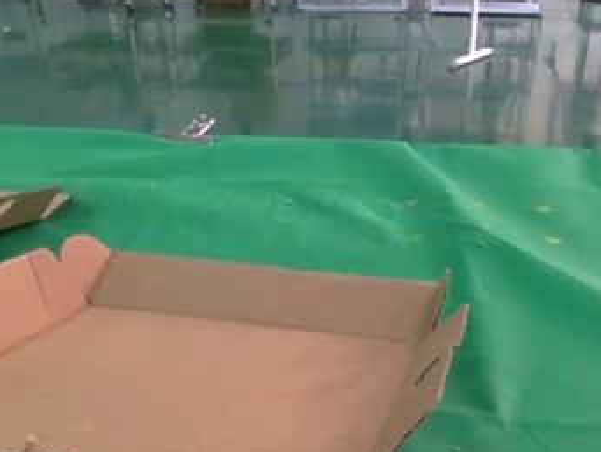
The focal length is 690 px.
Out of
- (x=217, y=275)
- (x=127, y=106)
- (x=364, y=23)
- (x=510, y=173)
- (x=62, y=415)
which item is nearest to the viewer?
(x=62, y=415)

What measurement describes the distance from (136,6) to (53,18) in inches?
22.53

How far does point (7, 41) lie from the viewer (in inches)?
173.29

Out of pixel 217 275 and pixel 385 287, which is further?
pixel 217 275

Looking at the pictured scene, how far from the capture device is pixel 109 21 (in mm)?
4743

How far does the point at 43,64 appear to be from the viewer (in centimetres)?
397.0

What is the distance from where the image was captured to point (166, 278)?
0.47 metres

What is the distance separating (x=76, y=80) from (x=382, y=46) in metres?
1.64

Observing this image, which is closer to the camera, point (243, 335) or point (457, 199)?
point (243, 335)

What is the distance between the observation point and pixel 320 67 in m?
3.68

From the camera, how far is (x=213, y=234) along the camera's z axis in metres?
0.56

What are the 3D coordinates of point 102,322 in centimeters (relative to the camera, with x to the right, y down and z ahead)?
(-12.2, 6.1, 43.7)

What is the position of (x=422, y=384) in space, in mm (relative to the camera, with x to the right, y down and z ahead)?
(56, 72, 307)

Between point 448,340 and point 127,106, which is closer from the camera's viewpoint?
point 448,340

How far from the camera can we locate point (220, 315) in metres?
0.44

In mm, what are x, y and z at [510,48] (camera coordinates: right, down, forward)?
(1159, -973, 3828)

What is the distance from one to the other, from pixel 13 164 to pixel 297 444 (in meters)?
0.52

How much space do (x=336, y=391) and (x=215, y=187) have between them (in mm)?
331

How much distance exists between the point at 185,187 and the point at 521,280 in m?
0.32

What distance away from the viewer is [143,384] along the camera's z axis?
0.35m

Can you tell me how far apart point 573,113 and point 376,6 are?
2.20m

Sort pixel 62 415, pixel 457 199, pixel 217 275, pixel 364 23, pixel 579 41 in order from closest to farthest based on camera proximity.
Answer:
1. pixel 62 415
2. pixel 217 275
3. pixel 457 199
4. pixel 579 41
5. pixel 364 23

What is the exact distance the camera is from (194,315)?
443mm
